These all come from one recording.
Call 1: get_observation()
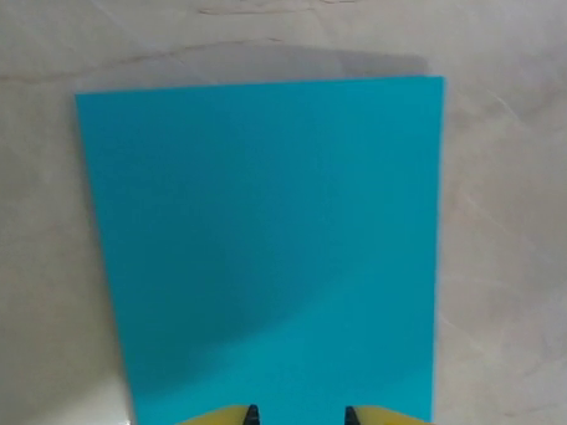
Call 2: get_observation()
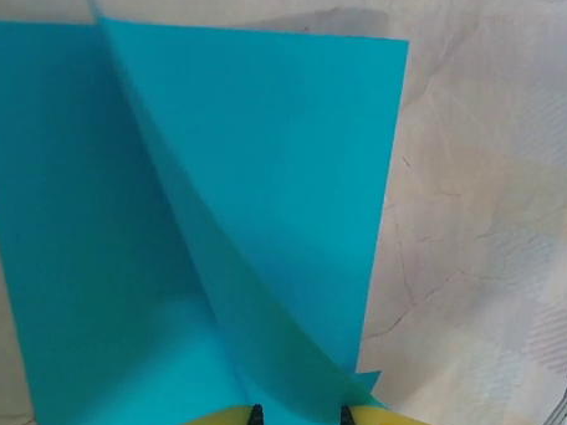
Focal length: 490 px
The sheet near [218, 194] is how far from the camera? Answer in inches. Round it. 4
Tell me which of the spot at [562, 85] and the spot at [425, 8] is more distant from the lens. spot at [562, 85]
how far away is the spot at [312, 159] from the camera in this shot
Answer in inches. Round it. 4
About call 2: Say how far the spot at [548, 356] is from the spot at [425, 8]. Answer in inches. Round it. 15
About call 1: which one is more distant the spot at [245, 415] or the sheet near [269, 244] sheet near [269, 244]
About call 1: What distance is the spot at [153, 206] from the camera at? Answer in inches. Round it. 4
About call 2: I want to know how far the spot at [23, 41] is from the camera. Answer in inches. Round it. 3
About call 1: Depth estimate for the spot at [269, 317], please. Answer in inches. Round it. 5
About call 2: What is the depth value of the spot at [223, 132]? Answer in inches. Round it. 4
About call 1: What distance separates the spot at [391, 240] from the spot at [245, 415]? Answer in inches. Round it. 3
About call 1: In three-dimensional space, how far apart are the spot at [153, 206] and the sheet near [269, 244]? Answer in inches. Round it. 1
